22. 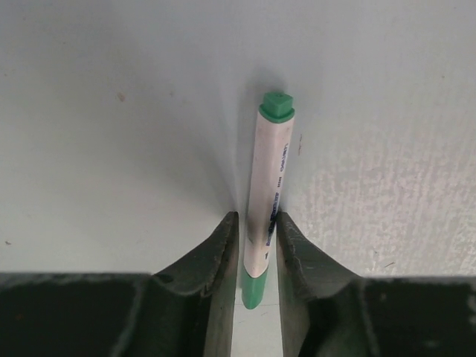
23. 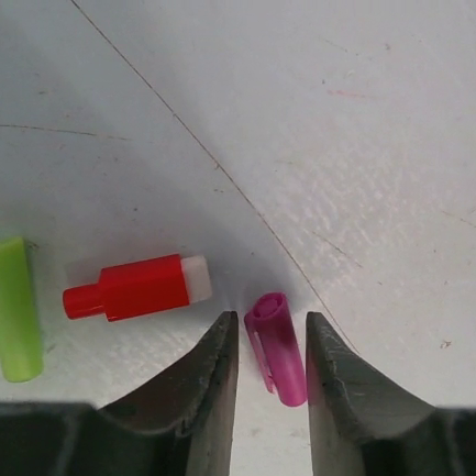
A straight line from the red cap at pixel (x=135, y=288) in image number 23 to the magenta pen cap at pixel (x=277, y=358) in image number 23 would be five centimetres long.
